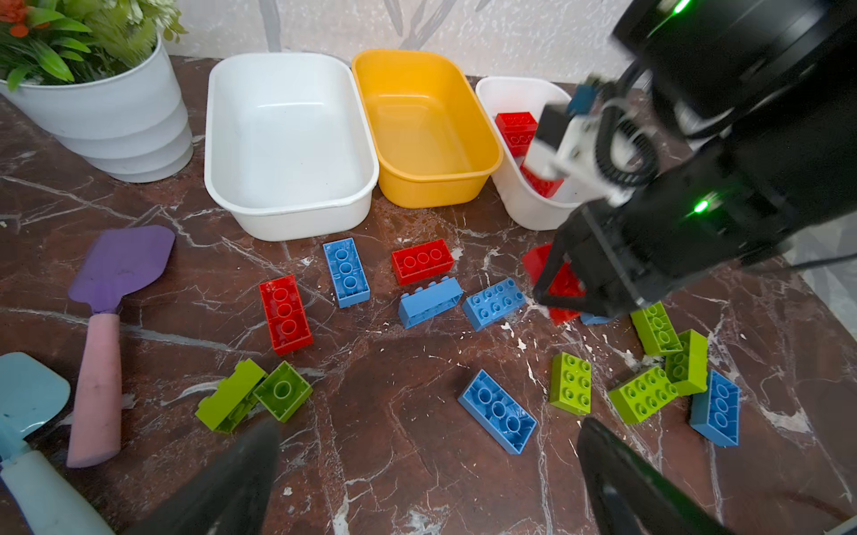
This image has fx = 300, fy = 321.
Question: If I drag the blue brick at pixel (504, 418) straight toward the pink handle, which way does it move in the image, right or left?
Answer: left

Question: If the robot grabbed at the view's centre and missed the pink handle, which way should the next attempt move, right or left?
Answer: left

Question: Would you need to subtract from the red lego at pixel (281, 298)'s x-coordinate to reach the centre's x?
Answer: no

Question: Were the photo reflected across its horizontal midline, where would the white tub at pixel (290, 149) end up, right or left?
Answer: left

